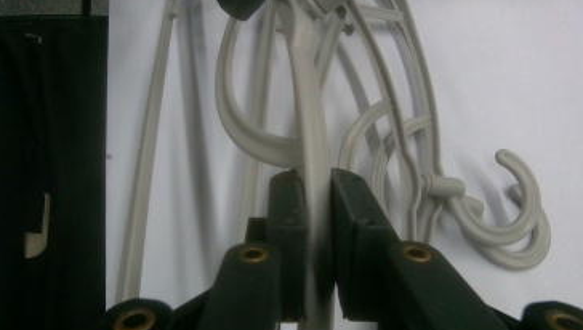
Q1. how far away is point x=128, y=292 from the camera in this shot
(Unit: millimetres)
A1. 184 mm

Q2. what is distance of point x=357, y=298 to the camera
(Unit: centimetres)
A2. 7.7 cm

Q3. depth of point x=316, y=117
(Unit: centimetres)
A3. 10.5 cm

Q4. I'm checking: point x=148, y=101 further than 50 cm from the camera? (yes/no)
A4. No

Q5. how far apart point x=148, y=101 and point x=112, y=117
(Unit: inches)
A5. 1.0 in

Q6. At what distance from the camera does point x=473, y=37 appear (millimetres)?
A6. 324 mm

